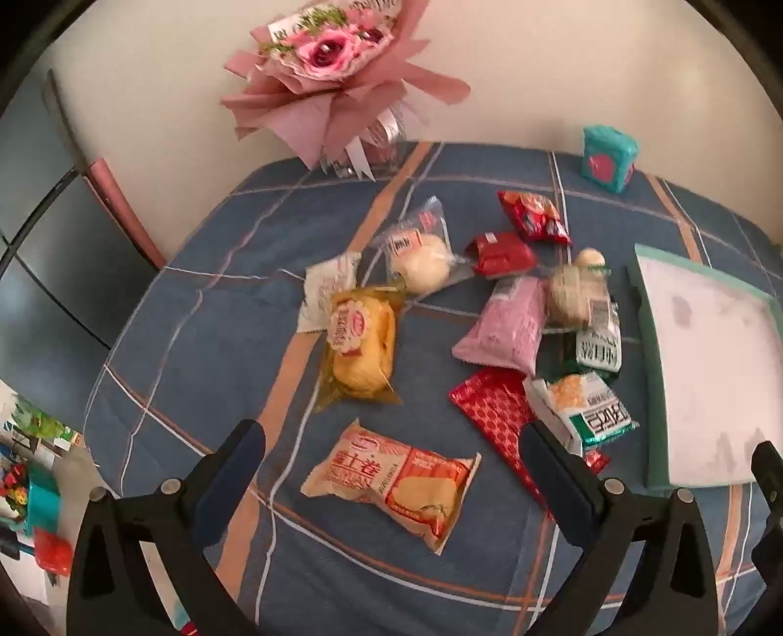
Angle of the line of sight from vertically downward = 38 degrees
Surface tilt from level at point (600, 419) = 24 degrees
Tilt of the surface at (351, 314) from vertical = 80 degrees
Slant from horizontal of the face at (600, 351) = 6 degrees
